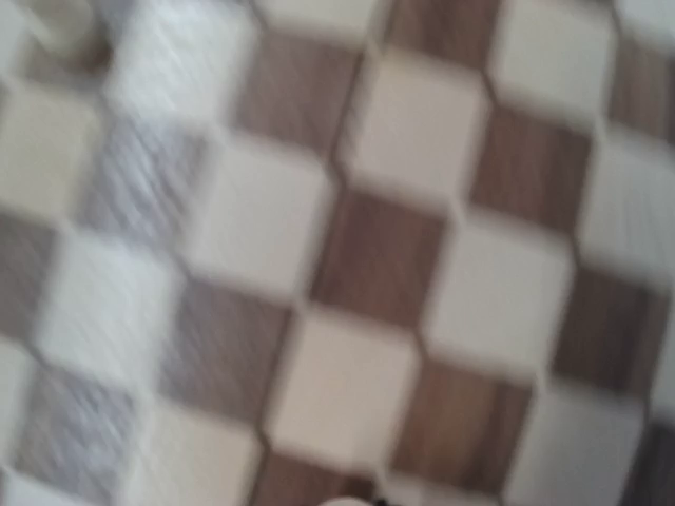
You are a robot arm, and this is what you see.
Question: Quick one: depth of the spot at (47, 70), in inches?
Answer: Somewhere near 4.9 inches.

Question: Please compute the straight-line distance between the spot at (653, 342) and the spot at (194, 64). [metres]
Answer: Just about 0.132 metres.

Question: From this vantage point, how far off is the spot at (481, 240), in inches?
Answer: Depth: 4.8 inches.

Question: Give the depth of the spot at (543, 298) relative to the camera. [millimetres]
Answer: About 121 millimetres from the camera.

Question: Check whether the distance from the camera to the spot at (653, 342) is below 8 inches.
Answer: yes

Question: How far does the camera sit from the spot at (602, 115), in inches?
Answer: Around 4.9 inches.

